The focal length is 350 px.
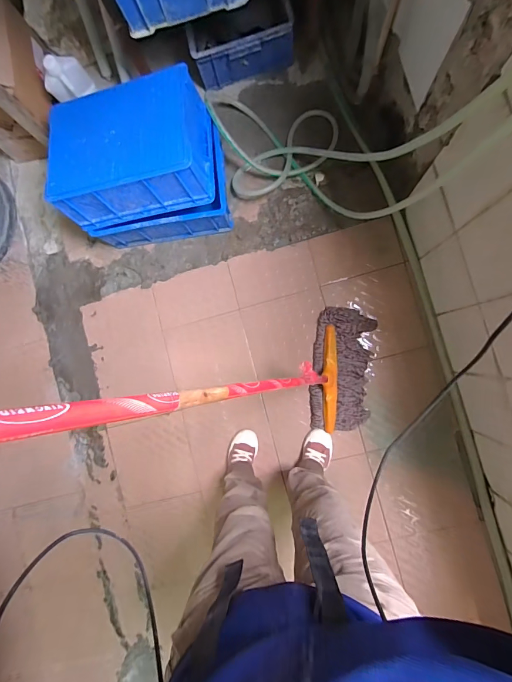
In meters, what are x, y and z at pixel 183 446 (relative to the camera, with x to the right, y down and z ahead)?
(-0.263, 0.382, 1.263)

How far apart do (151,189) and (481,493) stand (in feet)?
4.653

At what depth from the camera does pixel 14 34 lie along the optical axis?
106.5 centimetres

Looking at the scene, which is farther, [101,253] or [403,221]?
[101,253]

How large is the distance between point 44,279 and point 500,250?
4.760 ft

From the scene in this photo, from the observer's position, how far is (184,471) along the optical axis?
49.50 inches

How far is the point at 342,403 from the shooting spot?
3.905ft

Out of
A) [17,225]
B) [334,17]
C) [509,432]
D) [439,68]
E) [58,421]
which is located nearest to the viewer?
[58,421]

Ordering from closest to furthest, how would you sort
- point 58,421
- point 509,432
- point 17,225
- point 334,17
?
point 58,421, point 509,432, point 334,17, point 17,225

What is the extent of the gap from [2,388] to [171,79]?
3.897 ft

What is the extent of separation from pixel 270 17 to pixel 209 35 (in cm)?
20.8

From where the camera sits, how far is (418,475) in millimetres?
1254

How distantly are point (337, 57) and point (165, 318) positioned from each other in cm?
107.9

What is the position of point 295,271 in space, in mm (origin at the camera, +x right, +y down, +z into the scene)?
(142, -249, 1248)

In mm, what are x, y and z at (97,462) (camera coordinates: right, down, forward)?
(-584, 446, 1281)

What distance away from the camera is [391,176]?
1143 mm

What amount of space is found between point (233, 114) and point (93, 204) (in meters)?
0.631

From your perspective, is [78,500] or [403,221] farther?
[78,500]

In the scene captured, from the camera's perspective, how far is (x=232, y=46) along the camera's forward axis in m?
1.124

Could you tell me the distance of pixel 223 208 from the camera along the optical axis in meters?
1.116

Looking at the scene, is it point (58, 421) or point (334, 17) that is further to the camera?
point (334, 17)

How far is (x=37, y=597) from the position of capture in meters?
1.274

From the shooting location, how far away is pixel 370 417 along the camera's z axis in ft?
4.028
